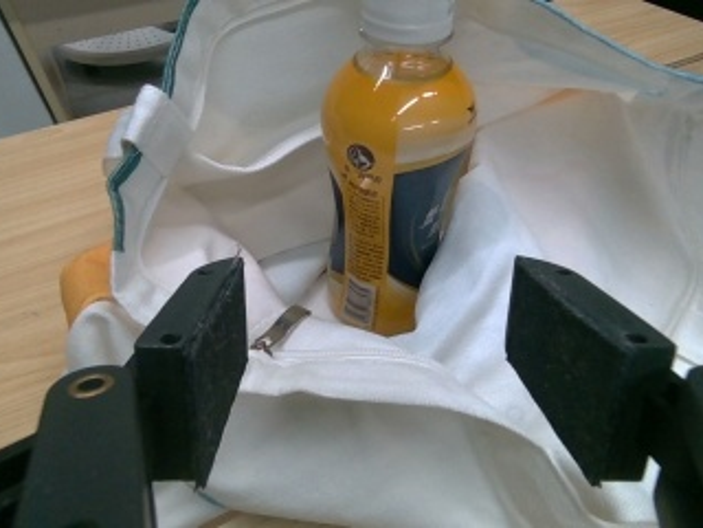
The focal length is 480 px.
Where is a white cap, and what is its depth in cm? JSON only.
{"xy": [429, 25], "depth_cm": 15.1}
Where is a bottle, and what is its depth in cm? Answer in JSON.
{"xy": [400, 102], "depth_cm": 16.5}
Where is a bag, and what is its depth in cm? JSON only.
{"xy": [389, 434], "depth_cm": 17.9}
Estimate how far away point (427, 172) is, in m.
0.179
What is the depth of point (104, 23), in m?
1.222
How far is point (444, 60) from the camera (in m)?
0.166
